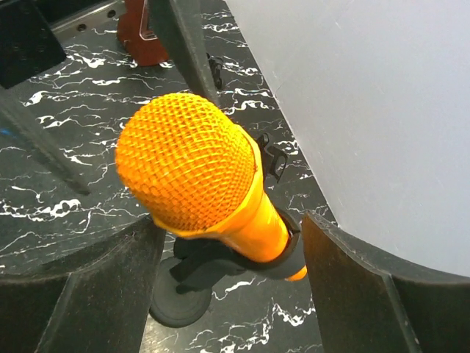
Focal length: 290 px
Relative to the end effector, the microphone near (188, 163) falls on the left.
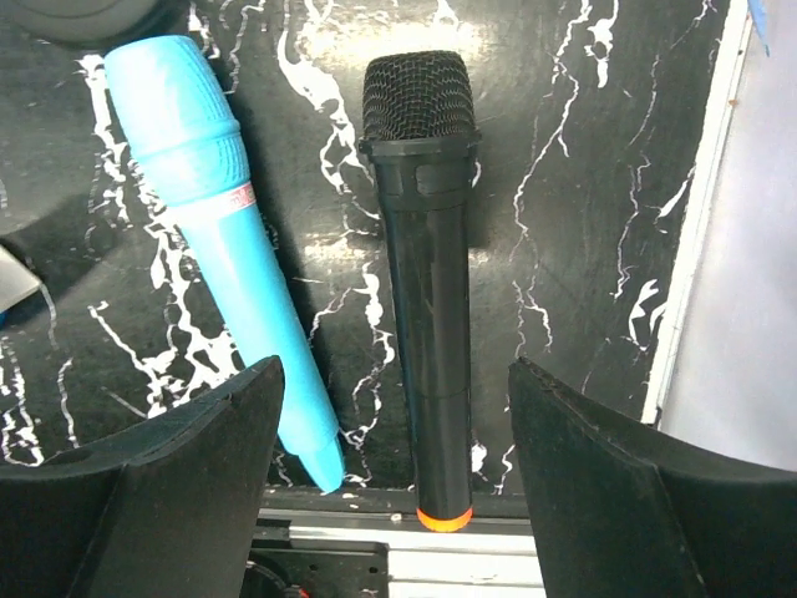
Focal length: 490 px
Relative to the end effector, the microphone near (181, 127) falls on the left.
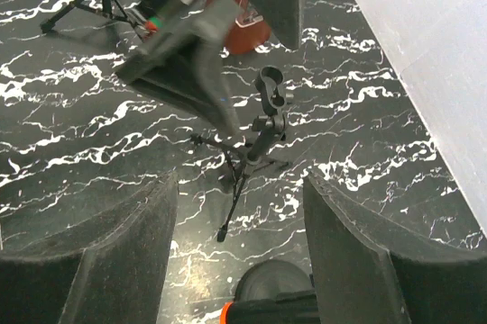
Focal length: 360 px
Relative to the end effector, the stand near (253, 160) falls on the right.
